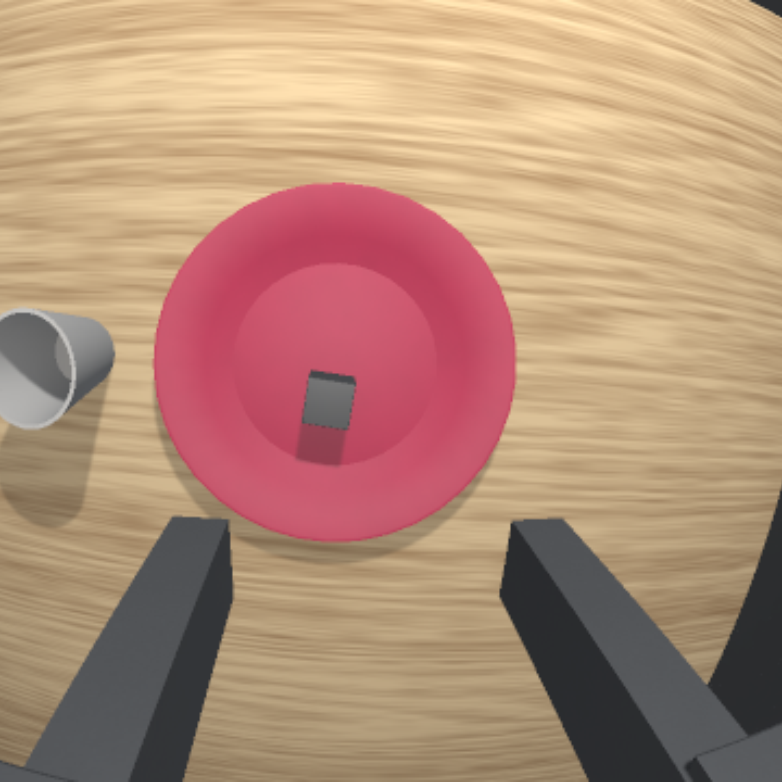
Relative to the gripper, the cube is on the left.
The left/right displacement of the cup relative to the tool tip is 0.236 m left.
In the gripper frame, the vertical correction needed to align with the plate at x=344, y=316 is 0.033 m up.
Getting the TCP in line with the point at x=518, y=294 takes 0.133 m right and 0.051 m up.
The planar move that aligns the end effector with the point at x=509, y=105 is 0.129 m right and 0.201 m up.
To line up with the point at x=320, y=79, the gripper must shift left.
